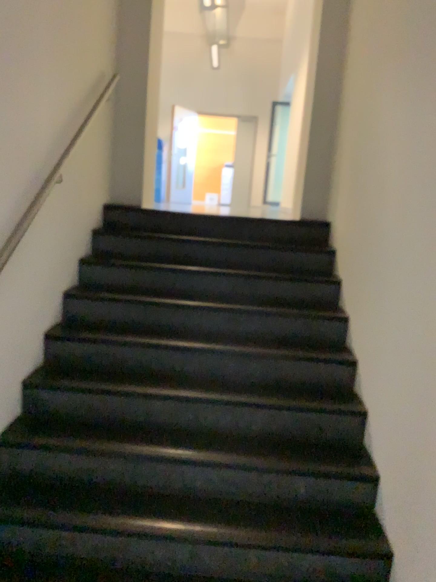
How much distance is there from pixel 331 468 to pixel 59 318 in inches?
64.5

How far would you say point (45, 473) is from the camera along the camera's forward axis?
2.14 metres

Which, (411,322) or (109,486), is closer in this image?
(411,322)

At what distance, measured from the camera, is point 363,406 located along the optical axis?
7.69 ft

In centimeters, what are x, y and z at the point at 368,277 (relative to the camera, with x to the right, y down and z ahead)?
(76, -4, 245)

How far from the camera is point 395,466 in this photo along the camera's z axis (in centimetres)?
188

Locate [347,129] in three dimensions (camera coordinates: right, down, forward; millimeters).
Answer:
(845, -1004, 3170)

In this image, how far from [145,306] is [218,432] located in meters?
0.92

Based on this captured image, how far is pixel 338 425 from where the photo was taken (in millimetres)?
2344

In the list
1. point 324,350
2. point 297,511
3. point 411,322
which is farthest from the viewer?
point 324,350

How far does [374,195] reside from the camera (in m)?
2.45

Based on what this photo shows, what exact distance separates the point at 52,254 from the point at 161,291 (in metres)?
0.73

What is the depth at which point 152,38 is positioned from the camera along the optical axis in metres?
3.90

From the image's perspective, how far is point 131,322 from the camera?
280cm

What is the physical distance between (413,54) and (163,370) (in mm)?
1844

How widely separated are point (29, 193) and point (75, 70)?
909mm

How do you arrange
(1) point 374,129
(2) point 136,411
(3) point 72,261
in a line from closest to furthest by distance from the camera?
(2) point 136,411 < (1) point 374,129 < (3) point 72,261

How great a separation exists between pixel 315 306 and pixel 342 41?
2008 mm

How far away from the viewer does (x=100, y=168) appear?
337 centimetres

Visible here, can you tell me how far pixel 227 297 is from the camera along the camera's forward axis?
3.04 m

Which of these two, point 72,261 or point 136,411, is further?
point 72,261

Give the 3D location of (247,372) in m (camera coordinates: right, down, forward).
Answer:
(0.16, 0.46, 2.56)

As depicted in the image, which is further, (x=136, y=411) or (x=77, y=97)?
(x=77, y=97)
